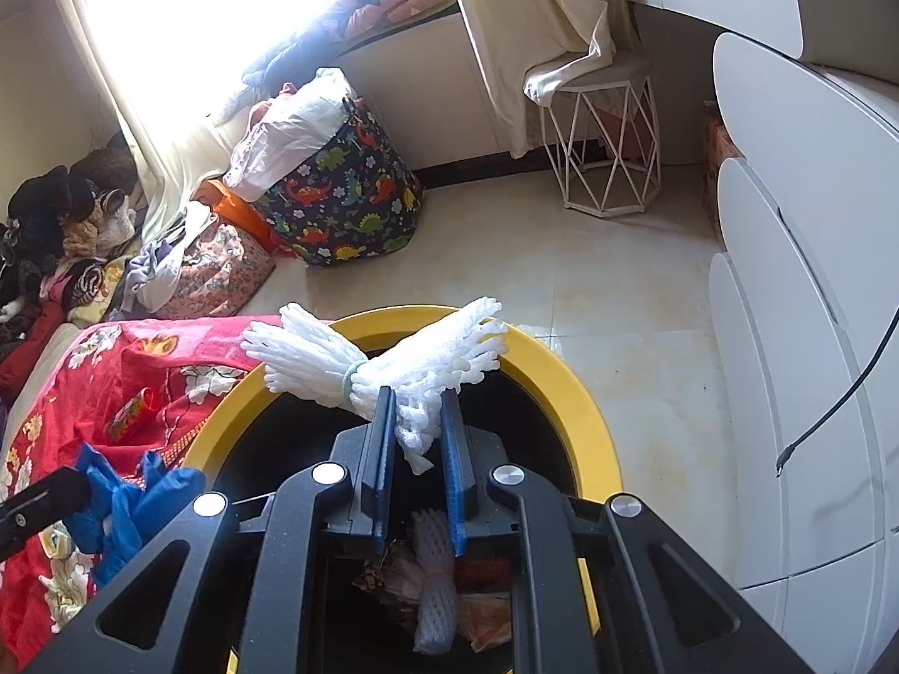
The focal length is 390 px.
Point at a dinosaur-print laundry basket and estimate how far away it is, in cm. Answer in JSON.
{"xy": [352, 198], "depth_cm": 113.8}
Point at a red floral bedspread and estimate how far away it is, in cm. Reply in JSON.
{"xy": [181, 366], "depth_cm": 33.4}
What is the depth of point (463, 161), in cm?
137.7
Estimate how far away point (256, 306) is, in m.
1.429
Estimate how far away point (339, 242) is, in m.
1.247
